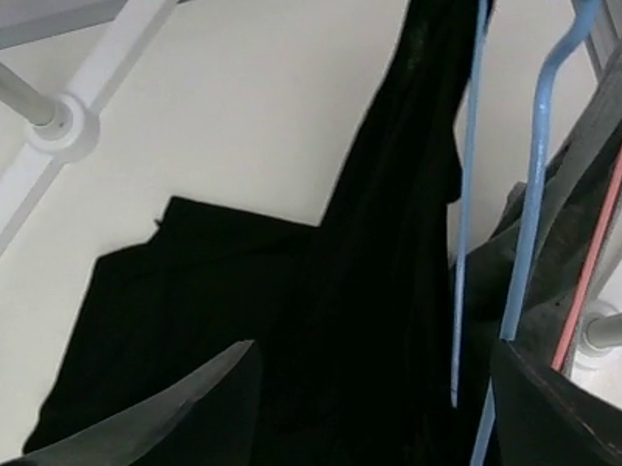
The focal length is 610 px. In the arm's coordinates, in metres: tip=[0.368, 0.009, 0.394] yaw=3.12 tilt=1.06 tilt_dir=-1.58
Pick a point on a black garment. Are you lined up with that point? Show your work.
Black garment: at (342, 303)
Going straight down, the gripper lands at: (387, 382)
Error right in the picture ≈ -0.036 m
Error up in the picture ≈ 0.064 m
Picture right, in the arm's axes = (cos(yaw), sin(yaw)) = (cos(3.12), sin(3.12)) = (-1.000, 0.022)
Picture up, in the arm's axes = (-sin(yaw), cos(yaw)) = (-0.022, -1.000)
Move = error right × picture right + error up × picture up = -0.036 × (-1.000, 0.022) + 0.064 × (-0.022, -1.000) = (0.035, -0.065) m
New position = tip + move = (0.368, 0.009) + (0.035, -0.065) = (0.403, -0.056) m
Distance to move = √(0.035² + (-0.065)²) = 0.074 m
Lined up (within 0.02 m)? 0.074 ≥ 0.02, so no
